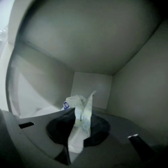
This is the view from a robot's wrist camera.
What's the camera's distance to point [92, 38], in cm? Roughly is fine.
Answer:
7 cm
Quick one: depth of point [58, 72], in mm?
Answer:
229 mm
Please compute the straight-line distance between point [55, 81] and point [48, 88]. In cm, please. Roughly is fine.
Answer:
5 cm
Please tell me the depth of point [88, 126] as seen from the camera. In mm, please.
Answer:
81 mm
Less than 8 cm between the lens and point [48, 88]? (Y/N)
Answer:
N
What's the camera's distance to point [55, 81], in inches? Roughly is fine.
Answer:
9 in
